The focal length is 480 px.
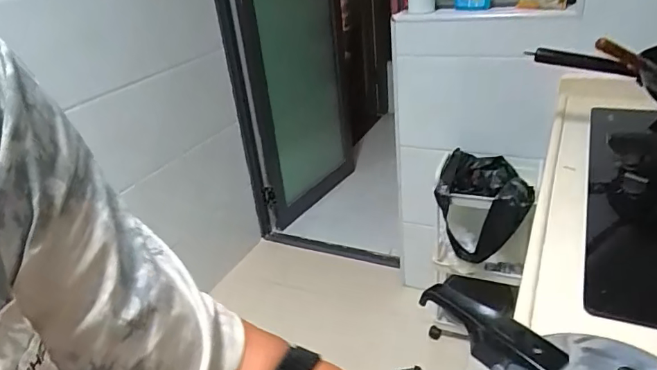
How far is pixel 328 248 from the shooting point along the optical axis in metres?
2.237

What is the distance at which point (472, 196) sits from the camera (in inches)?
52.30

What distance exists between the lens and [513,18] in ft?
4.479

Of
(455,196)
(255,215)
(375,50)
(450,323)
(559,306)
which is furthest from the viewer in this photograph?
(375,50)

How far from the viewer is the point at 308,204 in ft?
7.766

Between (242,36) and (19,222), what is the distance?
1738 mm

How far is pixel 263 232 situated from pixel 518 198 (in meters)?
1.357

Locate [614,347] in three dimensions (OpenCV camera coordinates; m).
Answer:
(0.315, 0.179, 0.524)

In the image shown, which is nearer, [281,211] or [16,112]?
[16,112]

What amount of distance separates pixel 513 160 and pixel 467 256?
13.57 inches

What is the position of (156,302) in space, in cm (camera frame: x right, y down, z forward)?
(-8.9, 6.1, 24.7)

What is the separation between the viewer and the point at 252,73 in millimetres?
1897

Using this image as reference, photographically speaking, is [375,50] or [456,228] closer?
[456,228]

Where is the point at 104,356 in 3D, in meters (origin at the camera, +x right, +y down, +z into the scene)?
(-0.105, 0.080, 0.223)

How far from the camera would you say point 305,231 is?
227.9 centimetres

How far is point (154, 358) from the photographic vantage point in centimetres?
23.9

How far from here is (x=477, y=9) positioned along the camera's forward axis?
1372mm

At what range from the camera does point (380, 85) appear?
2.738 meters

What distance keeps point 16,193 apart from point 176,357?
111 mm

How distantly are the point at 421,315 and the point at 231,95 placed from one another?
3.755ft

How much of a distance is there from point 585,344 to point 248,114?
5.569 feet

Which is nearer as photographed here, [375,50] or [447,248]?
[447,248]

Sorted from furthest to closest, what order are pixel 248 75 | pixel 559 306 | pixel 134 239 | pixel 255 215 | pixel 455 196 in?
pixel 255 215
pixel 248 75
pixel 455 196
pixel 559 306
pixel 134 239
